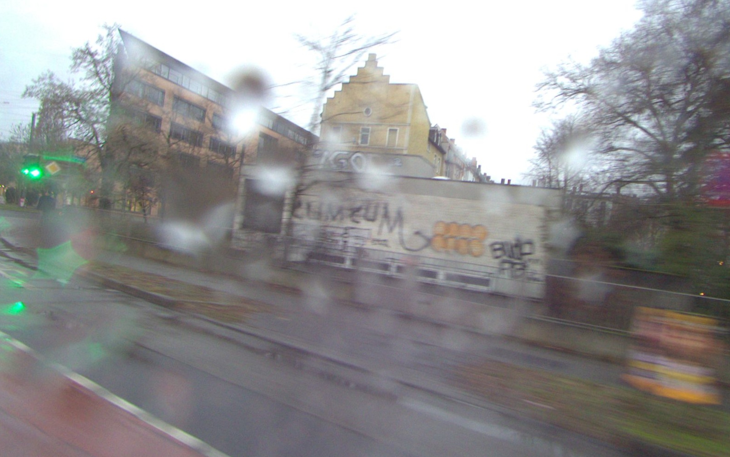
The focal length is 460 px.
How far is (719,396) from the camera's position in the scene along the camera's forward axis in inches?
247

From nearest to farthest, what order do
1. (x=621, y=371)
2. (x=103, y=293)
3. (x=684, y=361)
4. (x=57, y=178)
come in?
(x=684, y=361) → (x=621, y=371) → (x=103, y=293) → (x=57, y=178)

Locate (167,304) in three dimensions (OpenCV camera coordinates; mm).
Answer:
(-3699, 1387, 8701)

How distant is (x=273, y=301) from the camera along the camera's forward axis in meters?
10.1

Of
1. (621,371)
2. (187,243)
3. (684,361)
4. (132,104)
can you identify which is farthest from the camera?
(132,104)

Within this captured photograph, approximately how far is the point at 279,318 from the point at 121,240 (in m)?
10.6

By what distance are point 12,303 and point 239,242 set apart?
6.59 meters

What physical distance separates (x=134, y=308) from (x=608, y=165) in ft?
27.3

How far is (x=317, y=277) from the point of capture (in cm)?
1147

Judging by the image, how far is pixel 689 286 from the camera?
10.8 m

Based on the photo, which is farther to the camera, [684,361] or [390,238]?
[390,238]

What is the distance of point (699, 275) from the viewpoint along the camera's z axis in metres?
11.0

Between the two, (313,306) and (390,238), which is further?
(390,238)

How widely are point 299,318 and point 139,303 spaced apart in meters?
3.00

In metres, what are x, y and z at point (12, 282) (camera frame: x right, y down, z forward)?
(-6.63, 1.00, 8.90)

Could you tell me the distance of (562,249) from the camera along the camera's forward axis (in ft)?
54.3

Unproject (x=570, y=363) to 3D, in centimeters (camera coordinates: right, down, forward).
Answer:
(340, 214, 725)

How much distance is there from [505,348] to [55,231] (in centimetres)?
1975

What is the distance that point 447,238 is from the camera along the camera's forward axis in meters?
22.9

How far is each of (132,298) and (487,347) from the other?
22.5 ft

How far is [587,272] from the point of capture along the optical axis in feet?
33.5

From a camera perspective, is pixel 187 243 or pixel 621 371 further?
pixel 187 243

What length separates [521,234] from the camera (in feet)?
70.4
